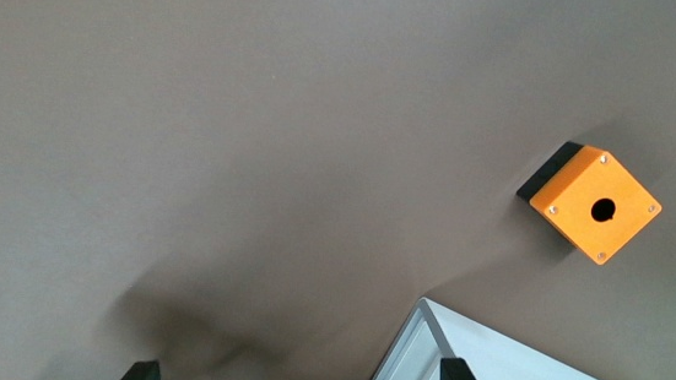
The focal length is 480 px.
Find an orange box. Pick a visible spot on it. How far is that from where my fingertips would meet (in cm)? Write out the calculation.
Where the fingertips would meet: at (300, 368), depth ~ 16.4 cm
Orange box: at (591, 204), depth ~ 40.1 cm
Ahead = object depth - fingertip depth = 40.1 - 16.4 = 23.7 cm
Right of the fingertips ~ 23.2 cm
Down from the fingertips ~ -5.2 cm
Total distance = sqrt(ahead**2 + right**2 + down**2) = sqrt(23.7**2 + 23.2**2 + (-5.2)**2) = 33.6 cm
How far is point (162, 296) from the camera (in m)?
0.482
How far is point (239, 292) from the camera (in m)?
0.483
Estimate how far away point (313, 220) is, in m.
0.465
